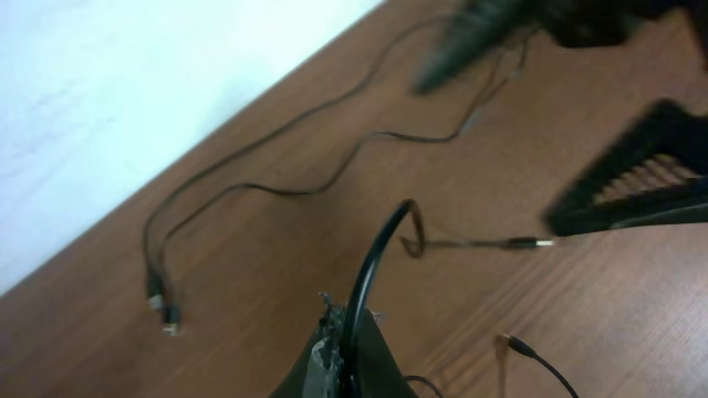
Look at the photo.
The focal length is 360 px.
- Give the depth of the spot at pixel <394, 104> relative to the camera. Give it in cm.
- The spot at pixel <394, 104> sits about 43.8 cm away.
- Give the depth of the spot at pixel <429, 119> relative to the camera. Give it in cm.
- The spot at pixel <429, 119> sits about 41.7 cm away.
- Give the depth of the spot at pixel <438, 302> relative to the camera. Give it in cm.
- The spot at pixel <438, 302> sits about 32.2 cm away.
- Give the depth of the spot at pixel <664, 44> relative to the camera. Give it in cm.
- The spot at pixel <664, 44> sits about 40.0 cm away.
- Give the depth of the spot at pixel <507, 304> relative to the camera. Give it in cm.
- The spot at pixel <507, 304> sits about 31.0 cm away.
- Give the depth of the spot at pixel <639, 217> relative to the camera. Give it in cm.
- The spot at pixel <639, 217> sits about 13.9 cm away.
